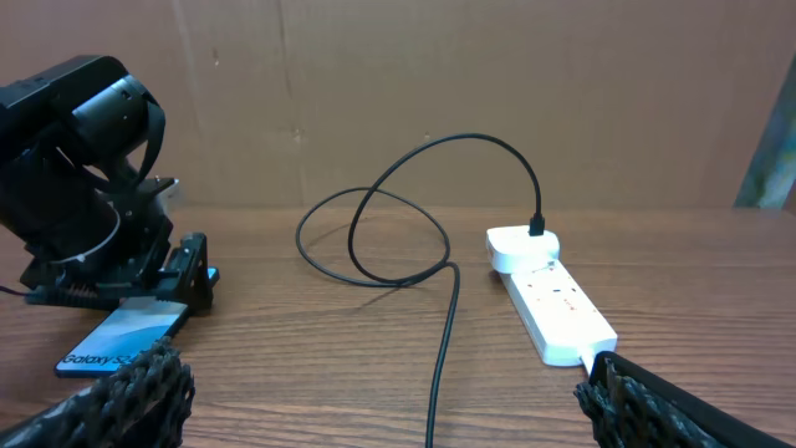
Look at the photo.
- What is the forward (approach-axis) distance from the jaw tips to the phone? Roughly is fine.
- around 9 inches
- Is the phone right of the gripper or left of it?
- left
